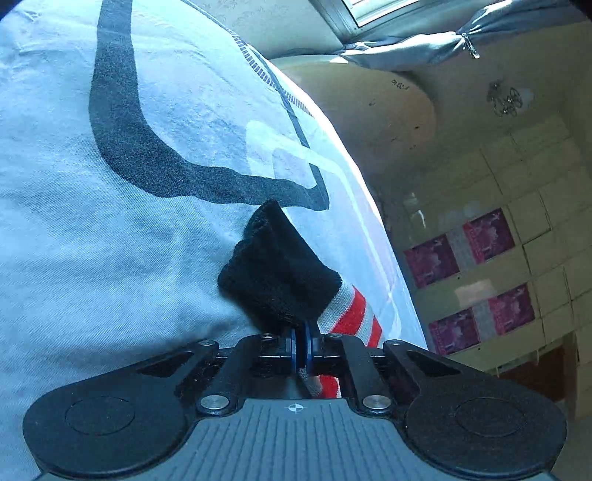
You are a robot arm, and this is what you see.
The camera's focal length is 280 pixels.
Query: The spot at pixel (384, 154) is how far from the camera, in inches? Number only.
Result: 58.6
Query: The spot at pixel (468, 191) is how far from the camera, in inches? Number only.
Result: 83.5
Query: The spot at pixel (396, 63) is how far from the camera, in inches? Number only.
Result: 26.8
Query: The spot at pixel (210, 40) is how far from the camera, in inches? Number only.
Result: 6.6
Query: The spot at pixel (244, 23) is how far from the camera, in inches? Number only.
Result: 20.0
